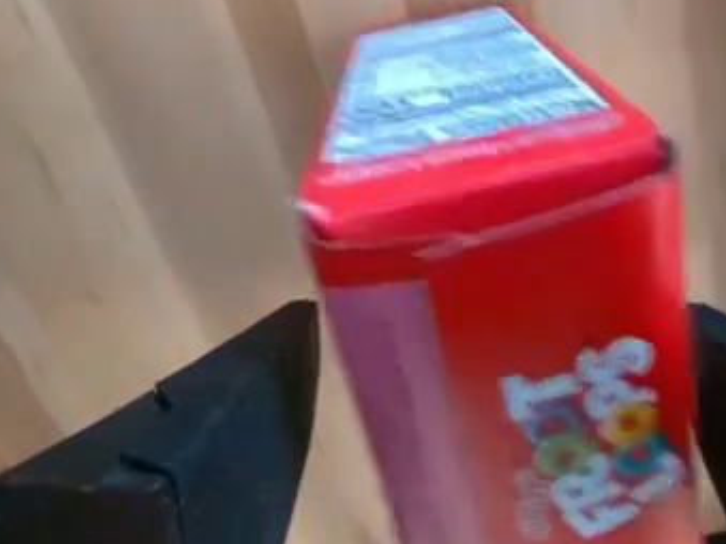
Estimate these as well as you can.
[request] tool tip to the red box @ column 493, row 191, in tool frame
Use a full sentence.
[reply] Shift 0.5 centimeters to the left, 3.2 centimeters up and 2.5 centimeters back.
